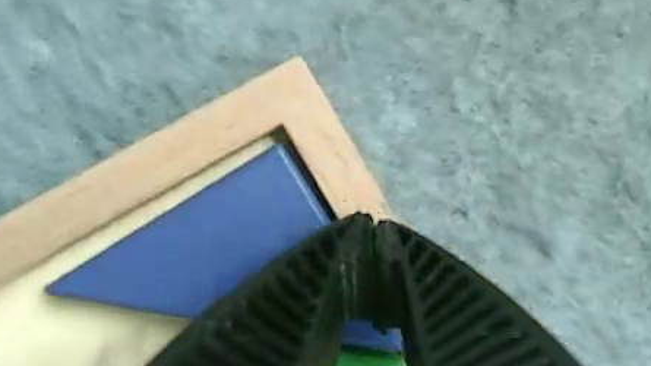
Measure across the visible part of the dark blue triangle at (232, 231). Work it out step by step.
True span ~ 3.9 cm
Opposite edges: (116, 304), (307, 185)
Span in the image = sqrt((307 - 116)**2 + (304 - 185)**2) = 225 px
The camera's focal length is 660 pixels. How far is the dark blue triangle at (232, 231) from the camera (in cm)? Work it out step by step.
Distance = focal length * true span / span in the image = 660 * 3.9 / 225 = 11.4 cm
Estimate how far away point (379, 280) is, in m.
0.12
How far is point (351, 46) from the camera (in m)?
0.14
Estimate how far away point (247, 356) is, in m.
0.09
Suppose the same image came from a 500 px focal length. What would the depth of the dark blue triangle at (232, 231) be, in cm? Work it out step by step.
Distance = focal length * true span / span in the image = 500 * 3.9 / 225 = 8.7 cm
